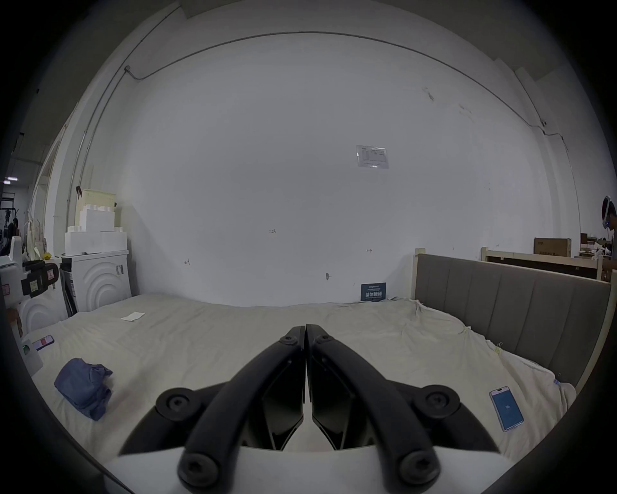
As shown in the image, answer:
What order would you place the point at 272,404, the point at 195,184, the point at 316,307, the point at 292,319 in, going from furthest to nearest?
1. the point at 195,184
2. the point at 316,307
3. the point at 292,319
4. the point at 272,404

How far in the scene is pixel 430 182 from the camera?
1.104 m

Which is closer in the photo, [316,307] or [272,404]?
[272,404]

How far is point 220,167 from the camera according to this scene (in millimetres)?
1084

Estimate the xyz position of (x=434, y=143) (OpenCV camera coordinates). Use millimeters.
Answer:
(1017, -840, 1087)

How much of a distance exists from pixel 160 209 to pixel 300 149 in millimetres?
1149

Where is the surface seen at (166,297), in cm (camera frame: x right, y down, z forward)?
(-103.6, 36.2, 103.5)

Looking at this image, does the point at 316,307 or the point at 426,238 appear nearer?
the point at 316,307

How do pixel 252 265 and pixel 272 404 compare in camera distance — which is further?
pixel 252 265

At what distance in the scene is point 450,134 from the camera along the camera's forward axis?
108.0 cm

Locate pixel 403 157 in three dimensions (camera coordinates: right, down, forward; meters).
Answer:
(0.679, -0.641, 1.095)

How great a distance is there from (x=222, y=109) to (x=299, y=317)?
1568mm

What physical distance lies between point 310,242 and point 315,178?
15.67 inches

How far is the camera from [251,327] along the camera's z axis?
76.5cm

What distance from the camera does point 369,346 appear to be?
58.8 cm

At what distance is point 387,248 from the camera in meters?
1.121

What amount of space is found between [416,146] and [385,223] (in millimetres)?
683

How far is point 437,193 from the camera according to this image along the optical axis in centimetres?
110.7

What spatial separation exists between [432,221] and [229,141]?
1554mm

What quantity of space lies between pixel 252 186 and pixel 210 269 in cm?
61.8

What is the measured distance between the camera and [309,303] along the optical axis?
1.084 meters

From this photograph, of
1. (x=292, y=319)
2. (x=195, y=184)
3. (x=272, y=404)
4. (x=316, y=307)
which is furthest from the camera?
(x=195, y=184)

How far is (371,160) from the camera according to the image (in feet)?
3.593
